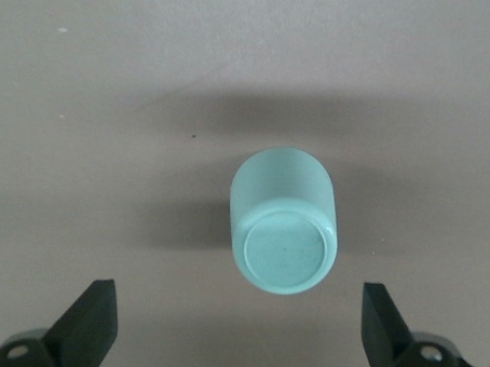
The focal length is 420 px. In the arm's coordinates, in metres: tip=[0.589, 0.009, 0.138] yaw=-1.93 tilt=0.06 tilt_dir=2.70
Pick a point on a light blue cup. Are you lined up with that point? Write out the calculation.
Light blue cup: at (282, 188)
Where the gripper would land: (250, 233)
Offset right in the image ~ 0.018 m
Offset up in the image ~ 0.020 m
Image right, in the arm's axes = (cos(yaw), sin(yaw)) = (cos(-1.93), sin(-1.93)) = (-0.352, -0.936)
Image up, in the arm's axes = (-sin(yaw), cos(yaw)) = (0.936, -0.352)
Move = offset right * image right + offset up * image up = 0.018 * (-0.352, -0.936) + 0.020 * (0.936, -0.352) = (0.012, -0.024) m
New position = tip + move = (0.589, 0.009) + (0.012, -0.024) = (0.601, -0.015) m
Distance to move = sqrt(0.012**2 + (-0.024)**2) = 0.027 m
Lined up (within 0.02 m)? 0.027 >= 0.02, so no
